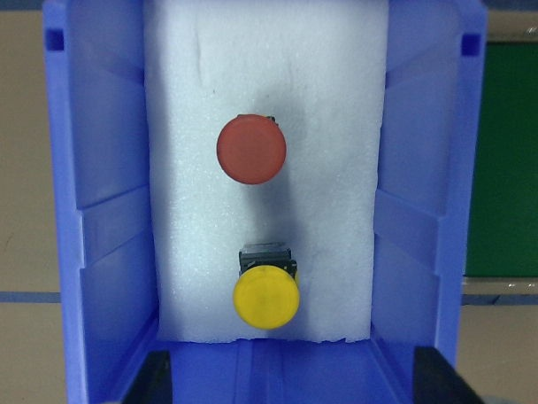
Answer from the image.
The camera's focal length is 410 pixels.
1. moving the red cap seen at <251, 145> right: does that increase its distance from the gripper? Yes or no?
No
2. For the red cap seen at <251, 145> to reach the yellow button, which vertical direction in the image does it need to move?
down
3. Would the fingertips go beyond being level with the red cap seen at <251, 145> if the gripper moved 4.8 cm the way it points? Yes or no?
No
